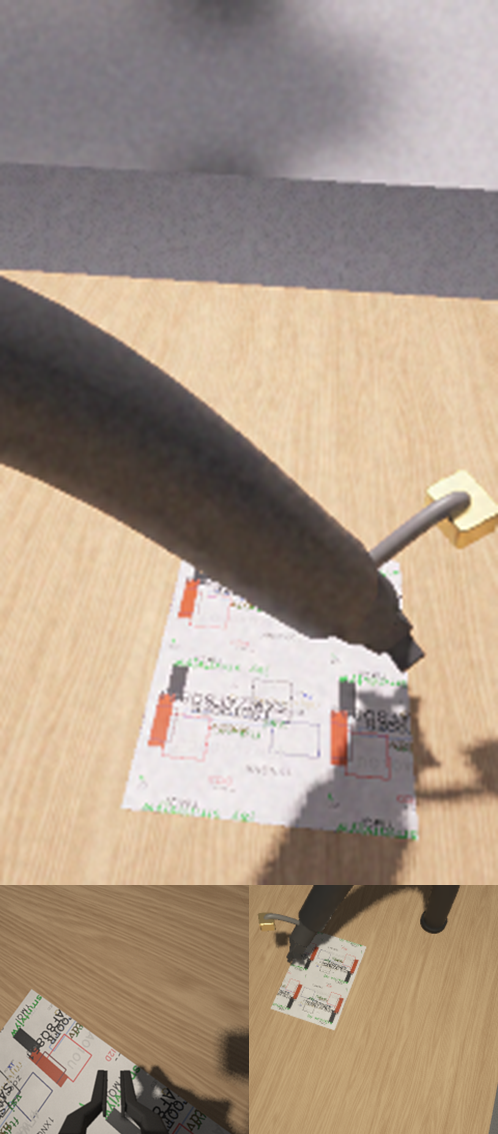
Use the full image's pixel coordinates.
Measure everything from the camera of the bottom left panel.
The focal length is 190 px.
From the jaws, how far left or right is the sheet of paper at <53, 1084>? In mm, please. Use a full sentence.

With respect to the gripper tips, the lateral displacement of the sheet of paper at <53, 1084> is 63mm left.

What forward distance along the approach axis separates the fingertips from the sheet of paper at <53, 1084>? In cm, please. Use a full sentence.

Counting only the direction the gripper points, the sheet of paper at <53, 1084> is ahead of the jaw tips by 4.5cm.

